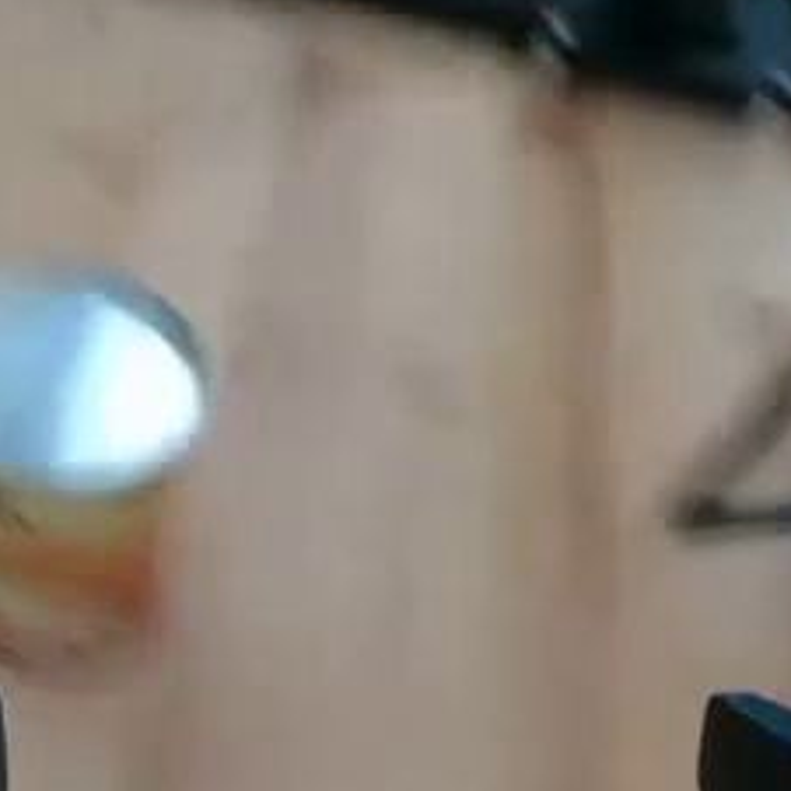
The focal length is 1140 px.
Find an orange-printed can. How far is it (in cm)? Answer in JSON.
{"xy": [57, 376], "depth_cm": 25.9}
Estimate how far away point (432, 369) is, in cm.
41.3
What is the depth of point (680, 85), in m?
0.52
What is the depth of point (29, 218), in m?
0.42
